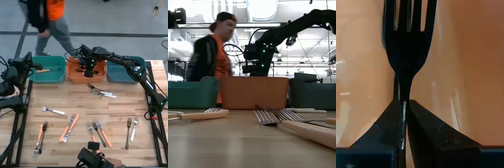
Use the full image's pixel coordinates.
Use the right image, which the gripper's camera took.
<question>Compute the depth of the dark fork at (x=405, y=28) in camera coordinates. I need it in inches.</question>
<answer>4.2 in or so.</answer>
<question>Is pixel (x=365, y=96) out past 13 in from the camera?</question>
<answer>no</answer>
<question>In this picture, how far from the camera is pixel (x=355, y=160)? I need it in inches.</question>
<answer>It's 1.3 in away.</answer>
